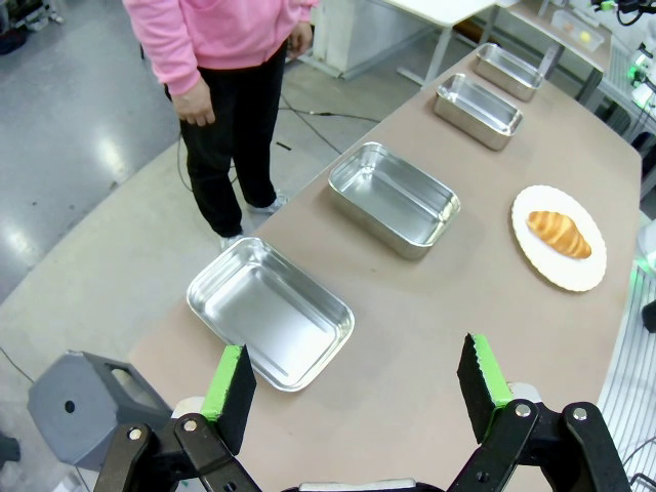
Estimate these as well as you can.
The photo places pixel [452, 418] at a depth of four hundred thirty-two millimetres.
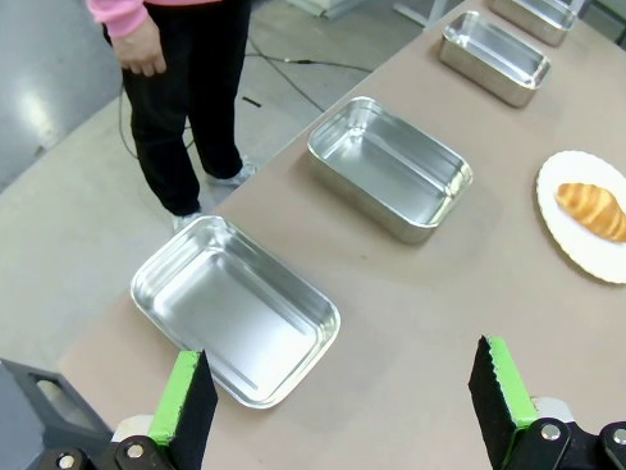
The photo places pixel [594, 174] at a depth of six hundred thirty-three millimetres.
